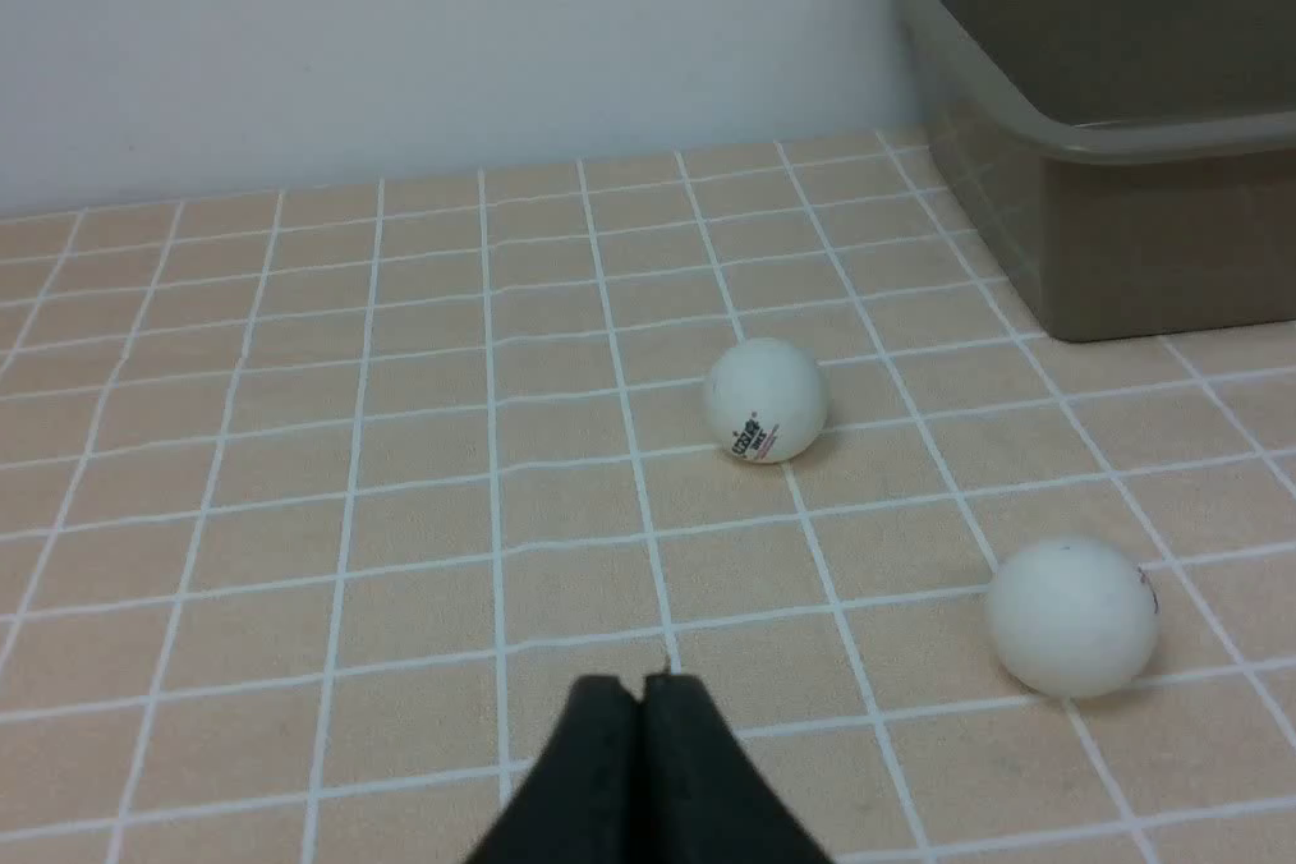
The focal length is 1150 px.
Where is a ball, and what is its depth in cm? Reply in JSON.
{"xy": [766, 391], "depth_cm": 35.4}
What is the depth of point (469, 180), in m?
0.56
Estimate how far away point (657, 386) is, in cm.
41.6
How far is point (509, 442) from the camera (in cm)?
39.7
